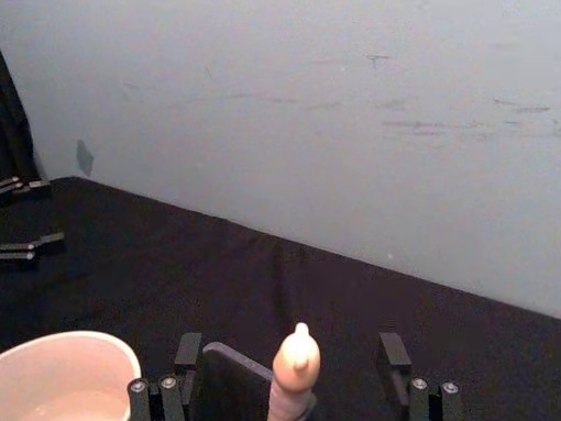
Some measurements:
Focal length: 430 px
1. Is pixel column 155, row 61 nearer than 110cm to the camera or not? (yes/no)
Yes.
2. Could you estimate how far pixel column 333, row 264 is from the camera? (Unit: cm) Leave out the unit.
48.4
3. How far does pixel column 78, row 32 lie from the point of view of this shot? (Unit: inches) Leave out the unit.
26.0
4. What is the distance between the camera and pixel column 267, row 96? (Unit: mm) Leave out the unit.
486
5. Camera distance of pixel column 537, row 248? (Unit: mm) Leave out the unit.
373
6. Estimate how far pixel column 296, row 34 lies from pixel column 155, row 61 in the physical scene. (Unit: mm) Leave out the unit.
238
